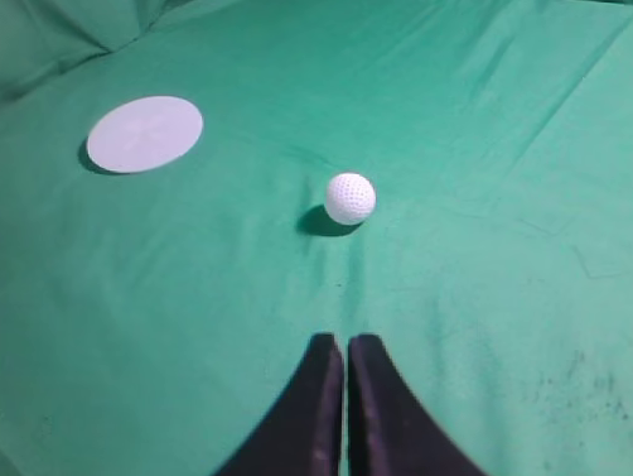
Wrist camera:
Relative to the camera, pixel [585, 384] sits at a depth of 34.8 centimeters.
The picture puts the cloth at pixel [581, 383] at a depth of 34.9 centimeters.
The camera is separated from pixel [362, 85] by 63.6 centimeters.
